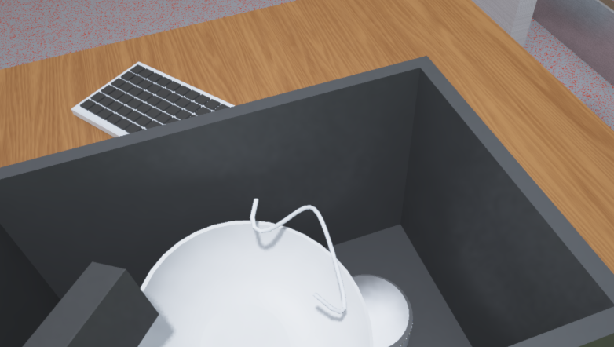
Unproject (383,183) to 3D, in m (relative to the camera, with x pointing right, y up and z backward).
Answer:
(0.077, -0.010, -0.547)

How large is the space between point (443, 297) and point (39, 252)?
38.0 cm

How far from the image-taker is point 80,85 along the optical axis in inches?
32.32

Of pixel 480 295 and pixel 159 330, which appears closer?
pixel 159 330

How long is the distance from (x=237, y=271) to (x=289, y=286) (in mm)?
48

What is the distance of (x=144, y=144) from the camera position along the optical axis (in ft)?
1.347

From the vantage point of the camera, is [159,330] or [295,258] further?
[295,258]

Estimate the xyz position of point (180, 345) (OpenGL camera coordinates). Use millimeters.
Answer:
(-101, -136, -427)

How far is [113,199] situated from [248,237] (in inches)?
4.54

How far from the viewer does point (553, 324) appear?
364 millimetres

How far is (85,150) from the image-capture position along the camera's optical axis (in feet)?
1.330

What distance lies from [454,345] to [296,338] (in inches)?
6.29

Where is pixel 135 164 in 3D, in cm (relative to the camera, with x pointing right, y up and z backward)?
(-13.4, 0.7, -42.2)

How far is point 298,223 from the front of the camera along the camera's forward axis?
21.52 inches

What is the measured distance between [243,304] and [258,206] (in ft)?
0.305

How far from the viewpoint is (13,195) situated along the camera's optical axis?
0.404 metres

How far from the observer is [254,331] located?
0.454 metres

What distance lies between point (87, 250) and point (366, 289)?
25.7 cm

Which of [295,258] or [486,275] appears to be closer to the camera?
[486,275]

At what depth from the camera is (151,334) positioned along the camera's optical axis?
40.6 centimetres

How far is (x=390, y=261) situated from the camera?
57.9 centimetres
